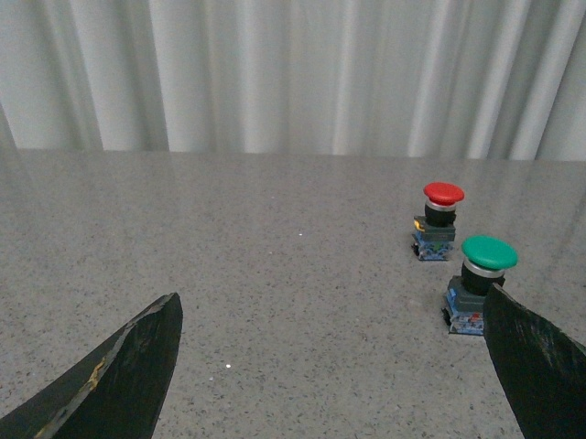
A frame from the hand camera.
Q: Camera-wise, the point at (x=341, y=333) or the point at (x=258, y=145), which is closer?
A: The point at (x=341, y=333).
Q: How far is the point at (x=321, y=124) from the point at (x=260, y=320)? Answer in centimetres.
A: 43.8 cm.
Q: is the point at (x=528, y=115) more distant from the lens than the point at (x=449, y=201)
Write 1 for yes and 0 for no.
A: 1
Q: What distance is the point at (x=321, y=124) from the camera at? Answer in centimetres.
A: 64.8 cm.
Q: Please report the distance between the lens and the point at (x=71, y=25). Answer in centimetres.
A: 57.9 cm.
Q: Camera-to-point at (x=260, y=320) range? Answer in centimetres.
A: 30.2 cm.
